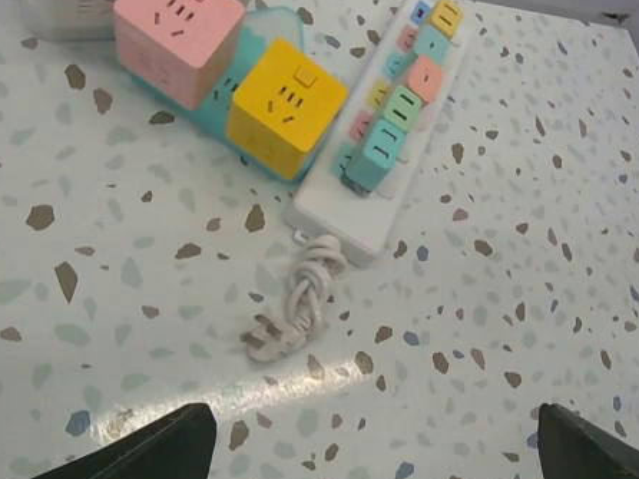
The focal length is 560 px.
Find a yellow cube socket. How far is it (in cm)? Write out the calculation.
Position in the image: (288, 101)
Edge pixels: (249, 154), (316, 63)
Size in pixels = sqrt((316 - 249)**2 + (154 - 63)**2) = 113 px
Real size ~ 8.1 cm
Distance from the camera = focal length * real size / size in pixels = 560 * 8.1 / 113 = 40.1 cm
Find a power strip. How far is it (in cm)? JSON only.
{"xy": [324, 208], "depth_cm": 42.5}
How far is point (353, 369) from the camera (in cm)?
43.2
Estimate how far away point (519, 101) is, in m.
0.63
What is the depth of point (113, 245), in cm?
37.2
